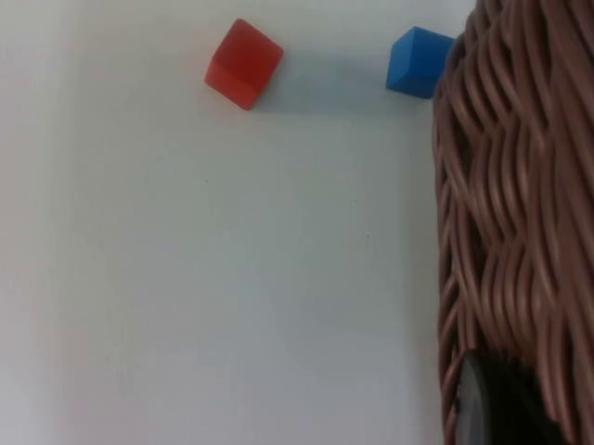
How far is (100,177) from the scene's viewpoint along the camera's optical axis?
28.8 cm

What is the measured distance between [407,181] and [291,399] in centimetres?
14.6

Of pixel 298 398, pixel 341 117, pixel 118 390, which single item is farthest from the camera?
pixel 341 117

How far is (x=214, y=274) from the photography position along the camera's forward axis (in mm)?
300

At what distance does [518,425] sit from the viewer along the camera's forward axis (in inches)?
4.51

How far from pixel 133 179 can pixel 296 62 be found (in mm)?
118

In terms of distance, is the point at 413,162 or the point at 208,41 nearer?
the point at 208,41

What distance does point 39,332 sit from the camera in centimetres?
26.9

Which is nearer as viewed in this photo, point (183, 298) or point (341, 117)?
point (183, 298)

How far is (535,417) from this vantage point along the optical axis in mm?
113

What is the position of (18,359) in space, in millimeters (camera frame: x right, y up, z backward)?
(-130, -58, -265)

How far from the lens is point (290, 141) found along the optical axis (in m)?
0.326

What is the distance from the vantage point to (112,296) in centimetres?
28.2

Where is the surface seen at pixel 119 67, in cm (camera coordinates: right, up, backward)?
(-9.5, 8.7, -30.0)

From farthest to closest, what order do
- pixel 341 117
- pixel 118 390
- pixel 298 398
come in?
pixel 341 117
pixel 298 398
pixel 118 390

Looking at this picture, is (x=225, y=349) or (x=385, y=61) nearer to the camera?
(x=225, y=349)

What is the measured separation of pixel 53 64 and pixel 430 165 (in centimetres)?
22.0

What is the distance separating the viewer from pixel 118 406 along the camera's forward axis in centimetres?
27.6

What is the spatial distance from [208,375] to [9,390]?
0.297ft

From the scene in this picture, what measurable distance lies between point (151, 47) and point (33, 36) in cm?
5.7

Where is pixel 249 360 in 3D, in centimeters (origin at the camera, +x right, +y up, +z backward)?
(-2.7, -6.7, -30.0)

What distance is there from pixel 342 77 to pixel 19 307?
216 millimetres

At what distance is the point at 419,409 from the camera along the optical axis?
0.328m
